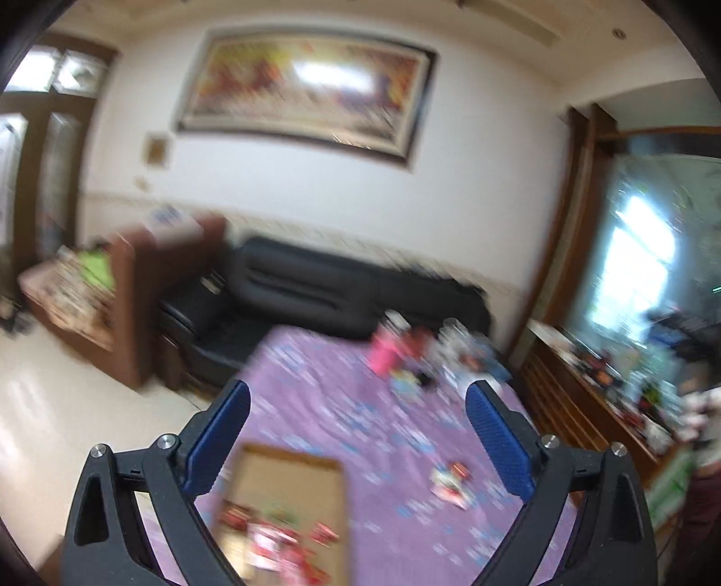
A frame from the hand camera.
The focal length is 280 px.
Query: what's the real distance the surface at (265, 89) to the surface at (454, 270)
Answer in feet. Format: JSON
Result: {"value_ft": 6.3}
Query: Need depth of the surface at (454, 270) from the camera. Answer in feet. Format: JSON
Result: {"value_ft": 6.3}
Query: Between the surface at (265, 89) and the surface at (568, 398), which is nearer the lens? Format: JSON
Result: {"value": "surface at (568, 398)"}
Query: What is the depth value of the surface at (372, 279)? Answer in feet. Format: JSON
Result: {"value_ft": 5.7}
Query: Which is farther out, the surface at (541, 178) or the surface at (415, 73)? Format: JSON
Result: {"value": "surface at (541, 178)"}
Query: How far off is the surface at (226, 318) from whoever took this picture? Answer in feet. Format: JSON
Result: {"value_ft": 5.0}
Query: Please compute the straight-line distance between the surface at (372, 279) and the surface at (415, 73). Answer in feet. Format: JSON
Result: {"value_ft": 4.9}
